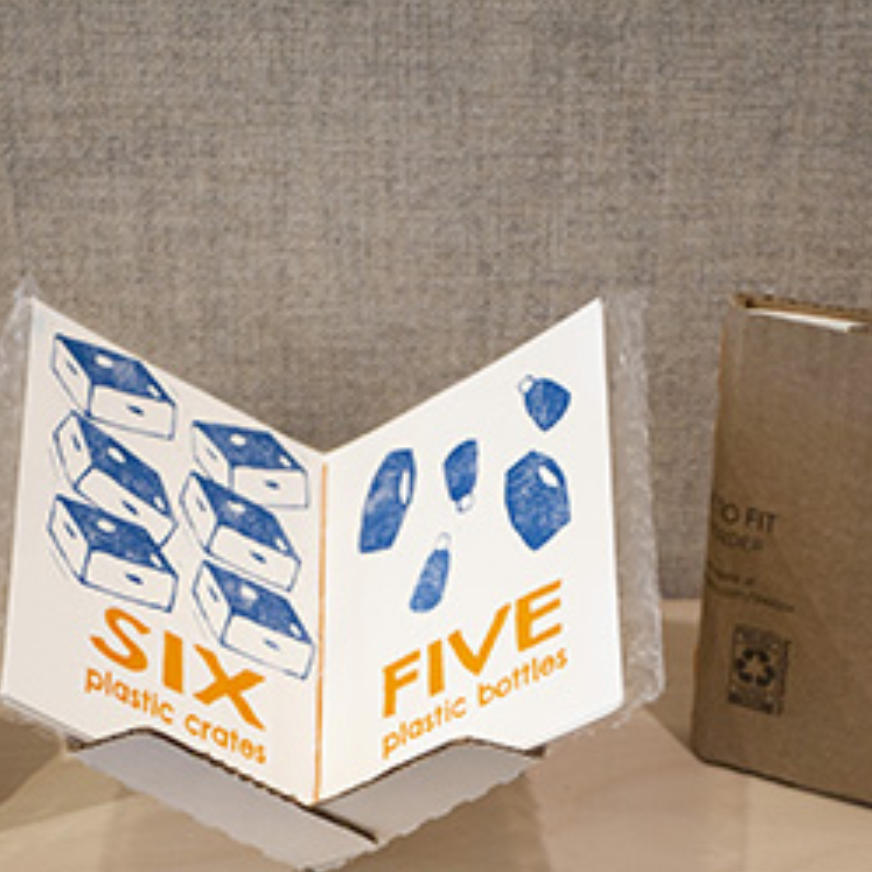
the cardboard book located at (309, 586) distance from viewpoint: 118.4cm
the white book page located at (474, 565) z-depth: 113.4cm
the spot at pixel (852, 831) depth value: 117.2cm
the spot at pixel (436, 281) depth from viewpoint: 129.9cm
